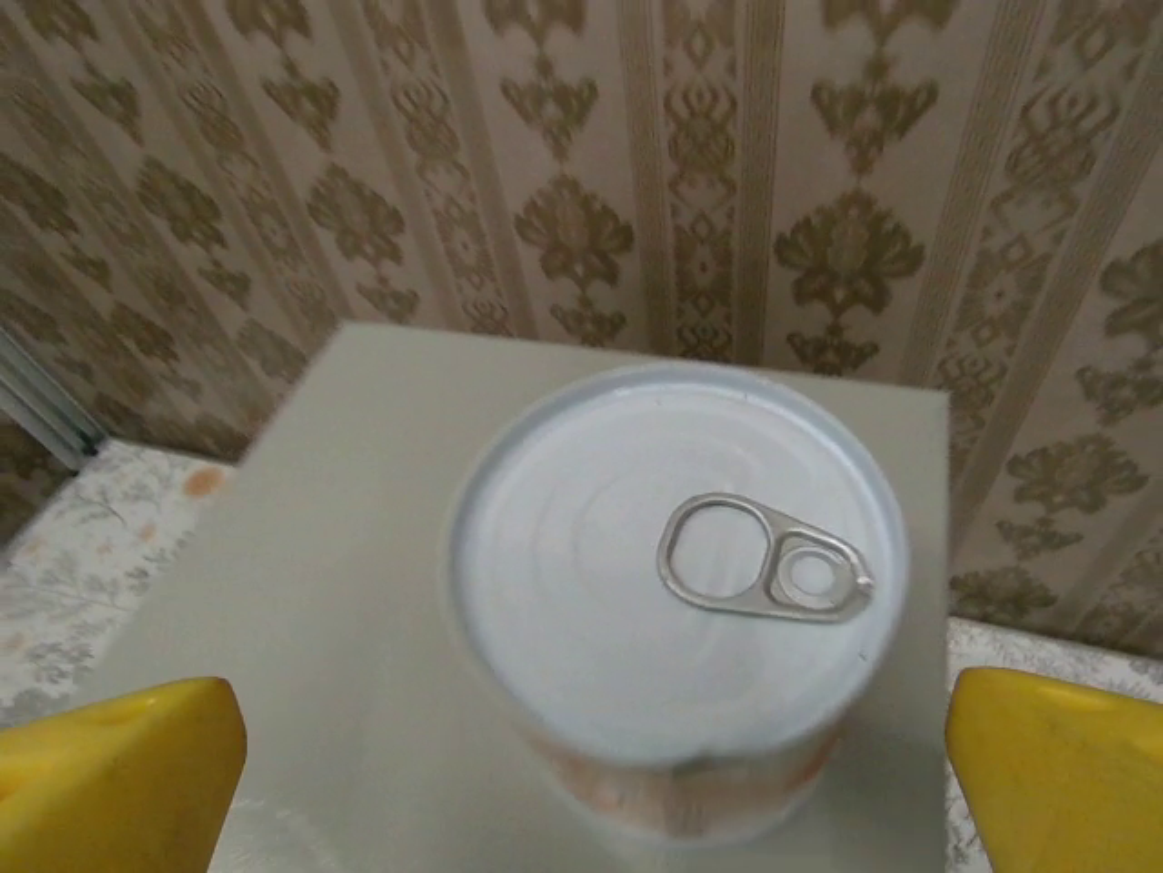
<question>If someone blew on the duller grey pull-tab from the side facing away from the middle of the photo, which way would it drift in the image, left or right?</question>
<answer>left</answer>
<question>Panning which way, left or right, would bring the duller grey pull-tab through the centre of the view before it exits?</question>
<answer>right</answer>
